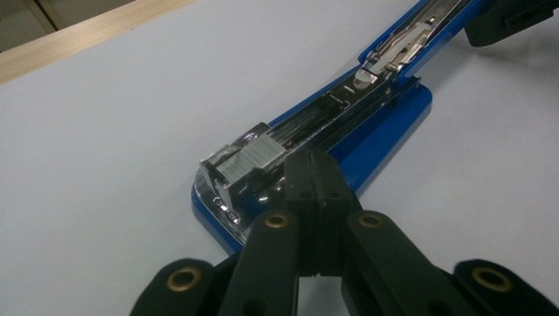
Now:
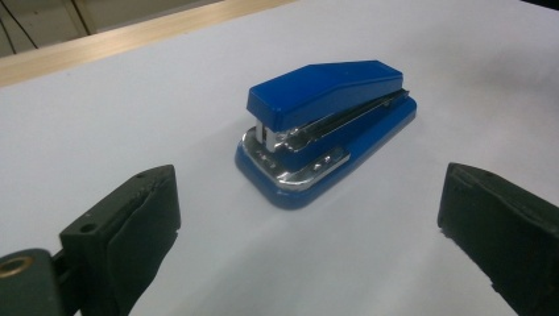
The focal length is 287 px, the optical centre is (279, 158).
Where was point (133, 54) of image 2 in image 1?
[66, 65]
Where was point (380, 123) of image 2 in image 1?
[385, 128]
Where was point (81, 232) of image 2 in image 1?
on the gripper
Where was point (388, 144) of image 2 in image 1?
[399, 155]
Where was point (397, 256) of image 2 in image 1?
out of view
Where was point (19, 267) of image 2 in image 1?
on the gripper
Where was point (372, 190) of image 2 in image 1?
hidden
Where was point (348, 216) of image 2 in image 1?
hidden
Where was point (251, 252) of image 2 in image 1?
out of view
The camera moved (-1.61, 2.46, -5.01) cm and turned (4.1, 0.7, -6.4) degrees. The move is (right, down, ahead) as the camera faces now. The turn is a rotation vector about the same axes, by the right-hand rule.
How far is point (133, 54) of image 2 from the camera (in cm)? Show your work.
In image 1: (66, 65)
Lens distortion: small
With the camera's turn undone = (66, 65) rotated by (-4.1, -0.7, 6.4) degrees = (76, 64)
Shift in x = 76 − 133 = -57 px
Pixels from centre = 76 − 279 = -203 px
Depth = (focal length × move right − pixels from centre × move ahead) / shift = (287 × (-1.61) − (-203) × (-5.01)) / (-57) = (-462.07 − 1017.03) / (-57) = -1479.1 / (-57) = 25.9 cm
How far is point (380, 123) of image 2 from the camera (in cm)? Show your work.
In image 1: (385, 128)
Lens distortion: small
With the camera's turn undone = (385, 128) rotated by (-4.1, -0.7, 6.4) degrees = (382, 160)
Shift in y = 160 − 123 = 37 px
Pixels from centre = 160 − 158 = 2 px
Depth = (focal length × move down − pixels from centre × move ahead) / shift = (287 × 2.46 − 2 × (-5.01)) / 37 = (706.02 − (-10.02)) / 37 = 716.04 / 37 = 19.4 cm
